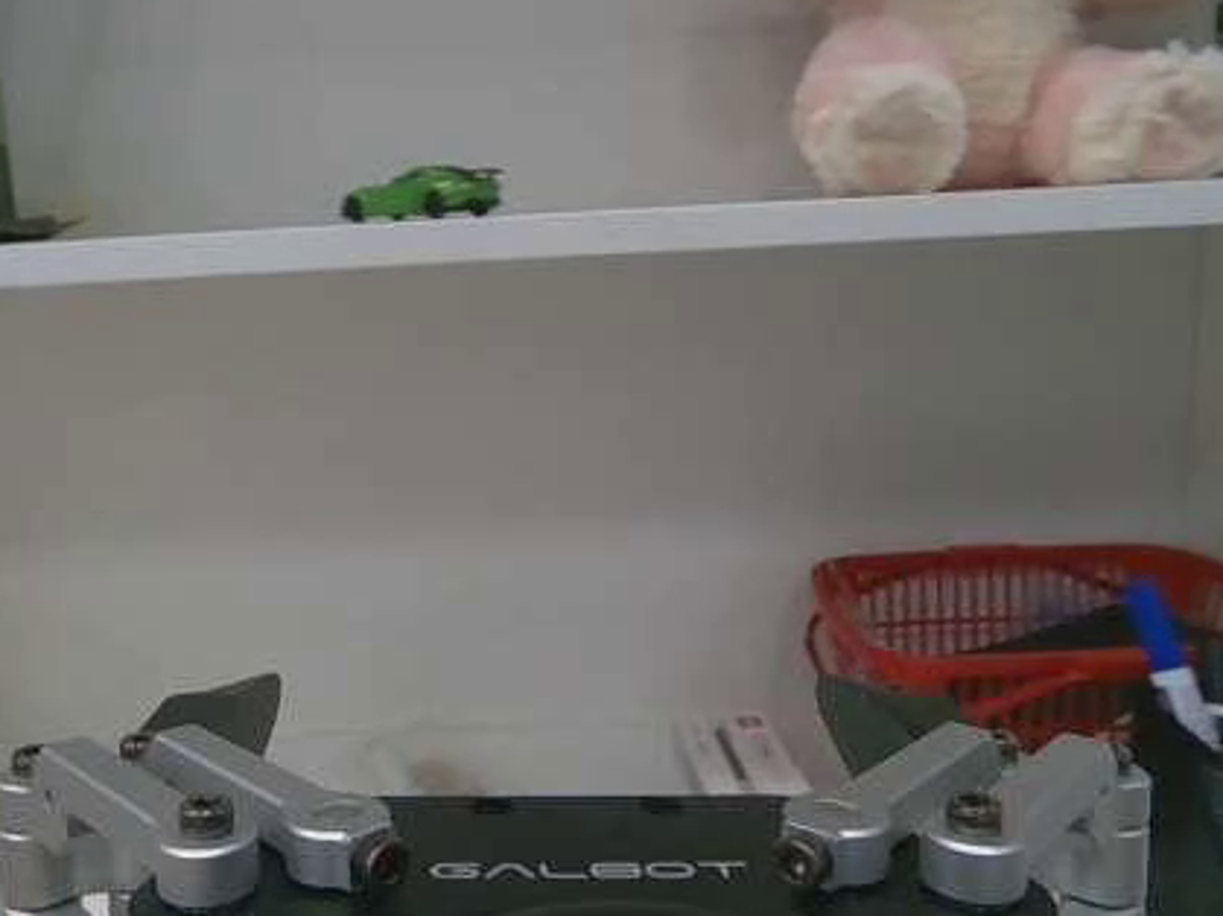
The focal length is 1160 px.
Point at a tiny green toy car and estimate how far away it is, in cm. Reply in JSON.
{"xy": [439, 191], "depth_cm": 52.6}
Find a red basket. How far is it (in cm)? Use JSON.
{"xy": [912, 622], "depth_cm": 74.6}
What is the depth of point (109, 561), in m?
0.772
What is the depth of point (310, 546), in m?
0.764
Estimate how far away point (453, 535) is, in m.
0.758
